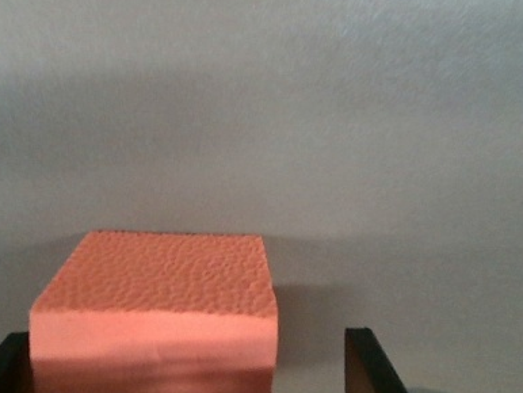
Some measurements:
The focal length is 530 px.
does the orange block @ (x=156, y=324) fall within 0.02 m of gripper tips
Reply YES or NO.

NO

